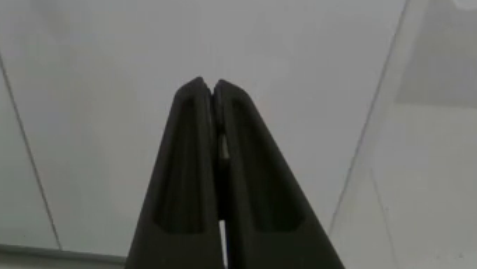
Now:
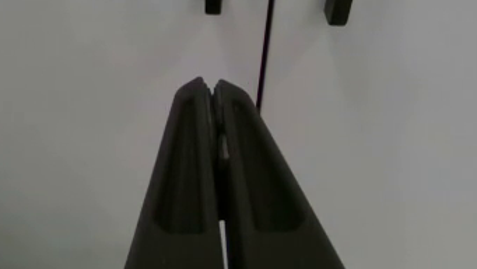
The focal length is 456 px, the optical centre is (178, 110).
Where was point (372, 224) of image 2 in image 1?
[122, 140]
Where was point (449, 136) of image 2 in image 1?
[137, 55]
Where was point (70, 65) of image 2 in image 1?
out of view
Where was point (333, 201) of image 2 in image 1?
[81, 118]
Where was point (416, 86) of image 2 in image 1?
[90, 10]
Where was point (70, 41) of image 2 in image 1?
out of view
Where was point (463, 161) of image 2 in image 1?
[160, 78]
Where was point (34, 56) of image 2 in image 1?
out of view
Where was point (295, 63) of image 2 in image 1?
out of view
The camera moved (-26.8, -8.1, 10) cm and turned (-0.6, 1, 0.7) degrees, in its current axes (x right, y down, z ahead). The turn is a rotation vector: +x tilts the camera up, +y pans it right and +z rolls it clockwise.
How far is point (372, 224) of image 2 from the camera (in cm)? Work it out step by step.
Same point in image 1: (122, 140)
Lens distortion: small
With the camera's turn undone = (122, 140) rotated by (0.6, -1, -0.7) degrees = (114, 136)
Disparity in x = 114 − 372 = -258 px
Pixels from centre = 114 − 178 = -64 px
Depth = (focal length × move right − pixels from centre × move ahead) ÷ disparity = (456 × (-26.8) − (-64) × 10) ÷ (-258) = (-12220.8 − (-640)) ÷ (-258) = -11580.8 ÷ (-258) = 44.9 cm
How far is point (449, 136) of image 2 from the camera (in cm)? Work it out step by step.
Same point in image 1: (137, 55)
Lens distortion: small
With the camera's turn undone = (137, 55) rotated by (0.6, -1, -0.7) degrees = (128, 51)
Disparity in x = 128 − 449 = -321 px
Pixels from centre = 128 − 178 = -50 px
Depth = (focal length × move right − pixels from centre × move ahead) ÷ disparity = (456 × (-26.8) − (-50) × 10) ÷ (-321) = (-12220.8 − (-500)) ÷ (-321) = -11720.8 ÷ (-321) = 36.5 cm
